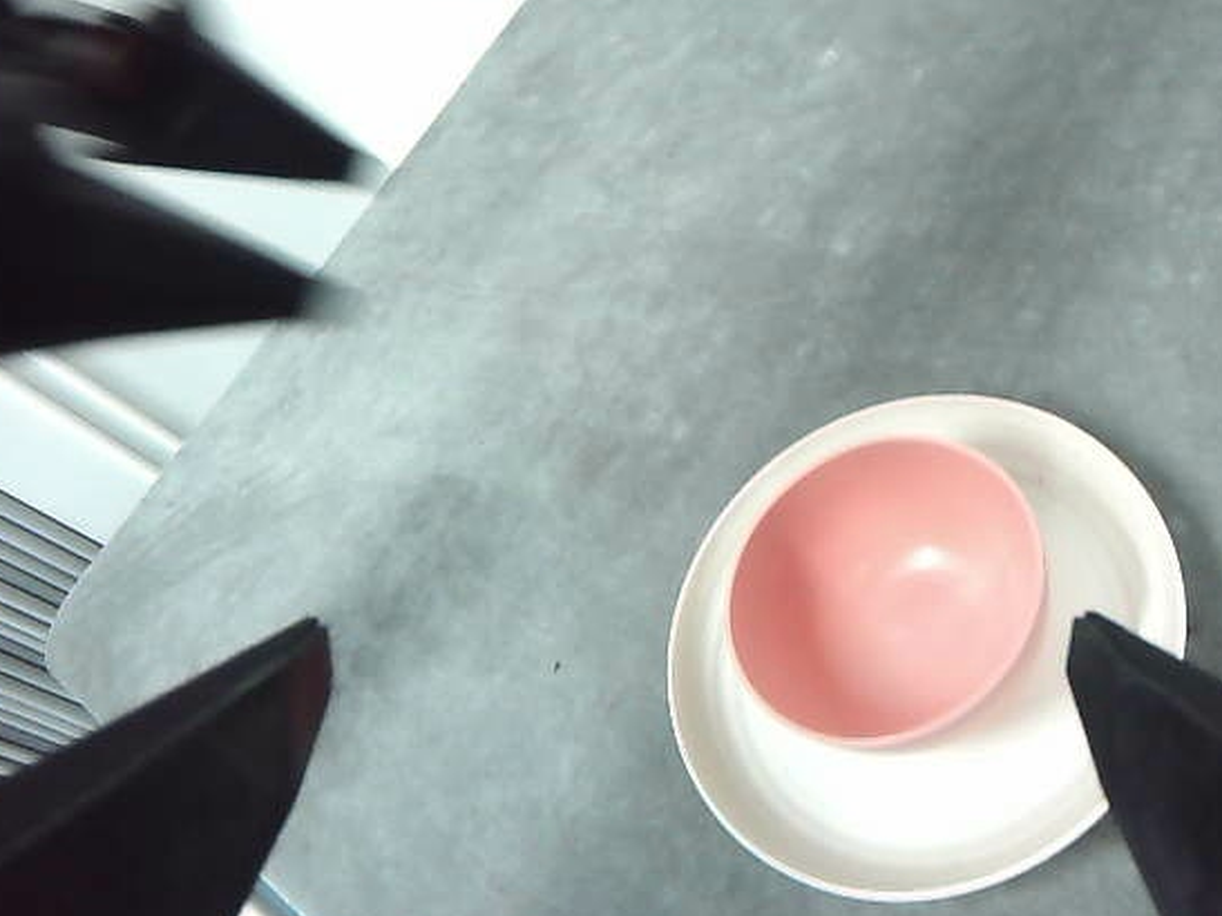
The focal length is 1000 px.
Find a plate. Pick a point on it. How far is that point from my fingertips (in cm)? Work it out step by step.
Where the fingertips would meet: at (707, 647), depth: about 12.3 cm
Plate: at (952, 812), depth: about 35.4 cm
Ahead = object depth - fingertip depth = 35.4 - 12.3 = 23.1 cm
Right of the fingertips: about 8.8 cm
Down from the fingertips: about 11.3 cm
Straight-line distance = sqrt(ahead^2 + right^2 + down^2) = sqrt(23.1^2 + 8.8^2 + 11.3^2) = 27.2 cm
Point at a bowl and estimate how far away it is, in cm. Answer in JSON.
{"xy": [888, 588], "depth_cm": 41.4}
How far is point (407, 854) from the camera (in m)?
0.468
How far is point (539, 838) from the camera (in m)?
0.438
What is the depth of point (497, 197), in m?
0.794
